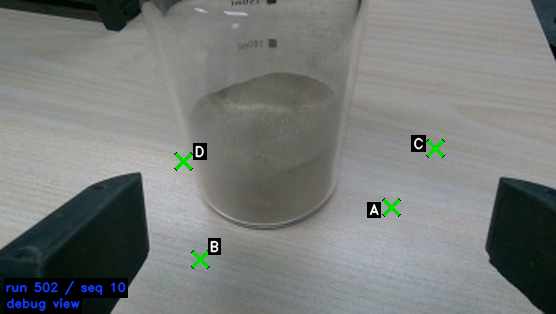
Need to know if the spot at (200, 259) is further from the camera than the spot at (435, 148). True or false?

false

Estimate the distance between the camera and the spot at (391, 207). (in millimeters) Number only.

146

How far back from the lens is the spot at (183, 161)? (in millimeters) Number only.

165

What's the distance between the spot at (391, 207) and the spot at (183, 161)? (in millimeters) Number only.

95

